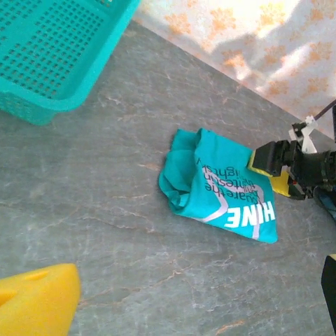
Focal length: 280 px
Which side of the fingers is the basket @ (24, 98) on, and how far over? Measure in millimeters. 172 mm left
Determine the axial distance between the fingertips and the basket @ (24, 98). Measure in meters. approx. 0.199 m
